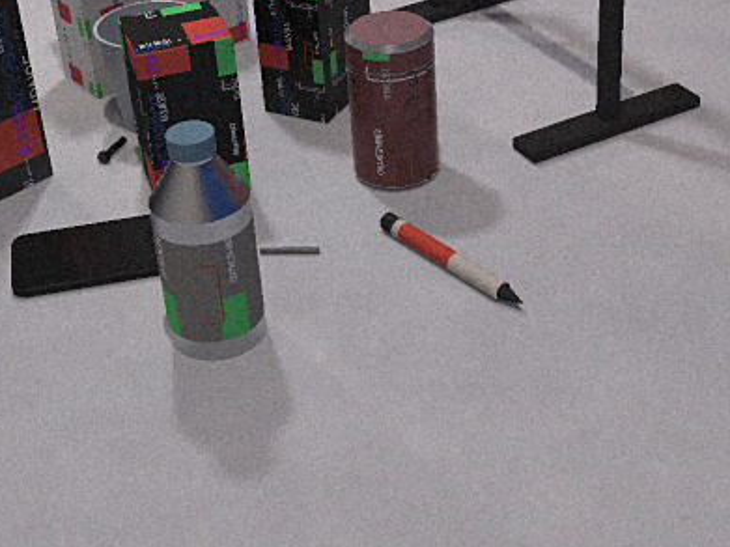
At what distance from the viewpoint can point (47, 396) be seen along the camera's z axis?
923mm

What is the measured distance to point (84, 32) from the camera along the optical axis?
121.8 cm

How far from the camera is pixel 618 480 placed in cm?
83.1

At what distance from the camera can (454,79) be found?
48.87 inches

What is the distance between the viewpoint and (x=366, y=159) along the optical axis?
109.0 centimetres

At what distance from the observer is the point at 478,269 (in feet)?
3.231

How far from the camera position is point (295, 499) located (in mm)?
834
